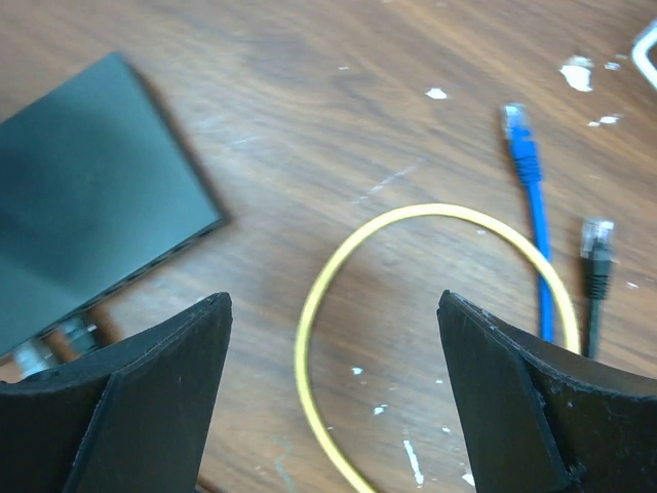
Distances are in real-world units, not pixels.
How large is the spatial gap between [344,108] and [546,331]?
0.545ft

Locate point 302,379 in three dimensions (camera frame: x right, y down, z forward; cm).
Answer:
(-1.9, 7.0, 22.3)

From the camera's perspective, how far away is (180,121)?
0.22 metres

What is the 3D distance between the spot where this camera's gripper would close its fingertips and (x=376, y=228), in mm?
83

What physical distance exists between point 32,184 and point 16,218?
0.02 metres

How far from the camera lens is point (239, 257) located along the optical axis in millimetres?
226

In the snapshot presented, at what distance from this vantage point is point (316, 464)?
0.751 ft

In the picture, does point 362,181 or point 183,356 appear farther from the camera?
point 362,181

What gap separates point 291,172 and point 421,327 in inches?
4.44

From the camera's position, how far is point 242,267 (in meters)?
0.23

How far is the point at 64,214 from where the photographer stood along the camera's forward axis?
20.1 cm

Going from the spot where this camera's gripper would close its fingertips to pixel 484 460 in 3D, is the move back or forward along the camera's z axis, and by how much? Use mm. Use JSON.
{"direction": "back", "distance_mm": 49}

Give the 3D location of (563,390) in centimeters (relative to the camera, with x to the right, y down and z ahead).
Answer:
(3.8, 2.3, 6.7)

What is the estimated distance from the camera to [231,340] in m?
0.23

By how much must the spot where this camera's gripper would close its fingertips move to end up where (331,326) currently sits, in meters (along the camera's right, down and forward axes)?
(-0.002, 0.023, 0.077)

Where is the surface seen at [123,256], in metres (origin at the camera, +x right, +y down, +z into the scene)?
(-0.107, 0.002, 0.201)

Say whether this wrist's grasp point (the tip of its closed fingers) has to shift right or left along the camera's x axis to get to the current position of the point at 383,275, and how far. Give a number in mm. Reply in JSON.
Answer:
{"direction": "right", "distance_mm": 27}

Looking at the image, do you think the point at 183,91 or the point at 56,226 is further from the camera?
the point at 183,91

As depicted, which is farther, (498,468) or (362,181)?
(362,181)

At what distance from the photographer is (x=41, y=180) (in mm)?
201

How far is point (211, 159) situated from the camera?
0.23 metres

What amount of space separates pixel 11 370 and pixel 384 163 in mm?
243

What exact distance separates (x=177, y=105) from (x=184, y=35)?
1.54 inches

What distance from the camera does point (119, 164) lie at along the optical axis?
20.0cm

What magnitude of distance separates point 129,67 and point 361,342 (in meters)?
0.20
